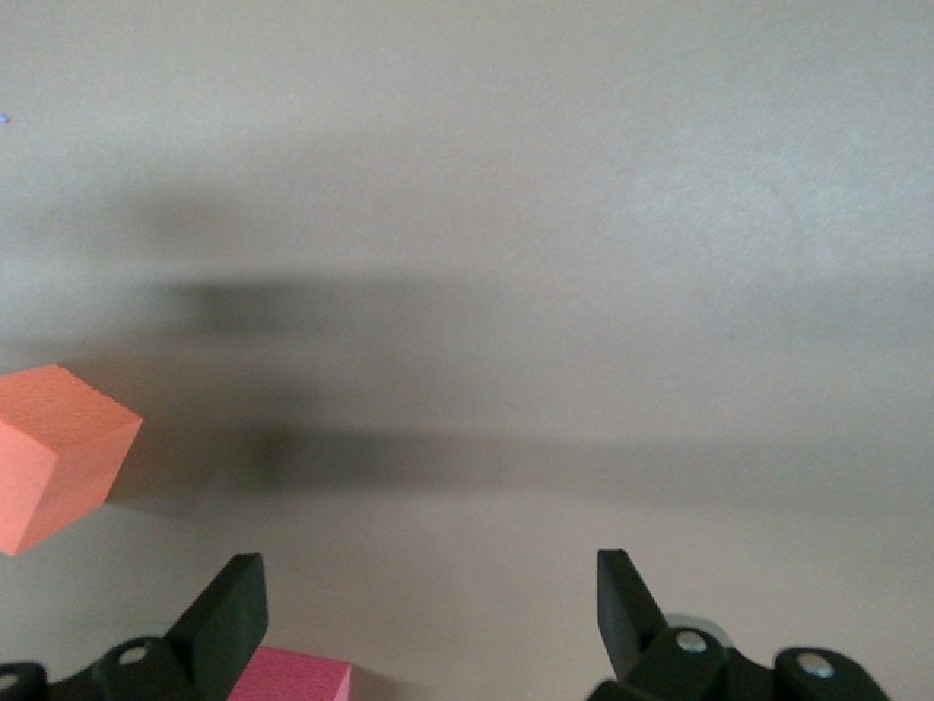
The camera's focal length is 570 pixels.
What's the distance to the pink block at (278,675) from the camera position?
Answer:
About 31.4cm from the camera.
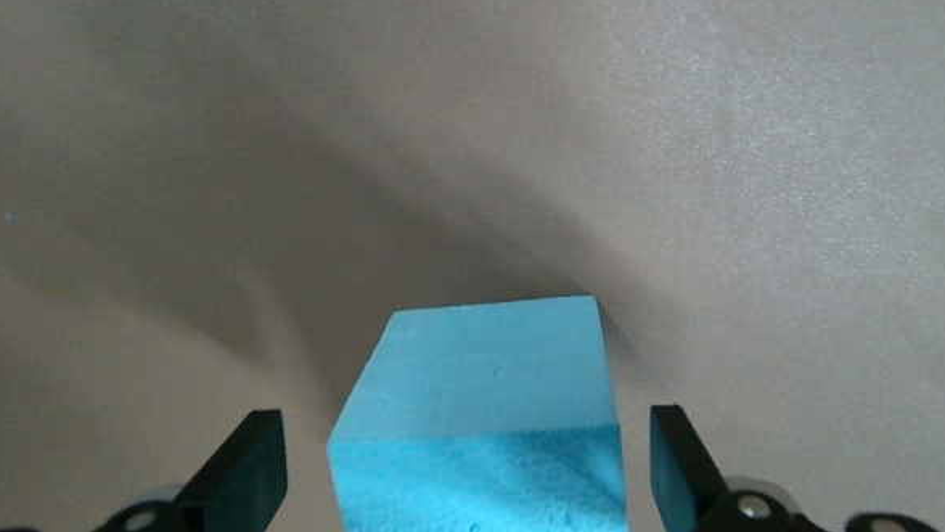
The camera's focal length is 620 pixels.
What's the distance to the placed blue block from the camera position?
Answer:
About 12.0cm from the camera.
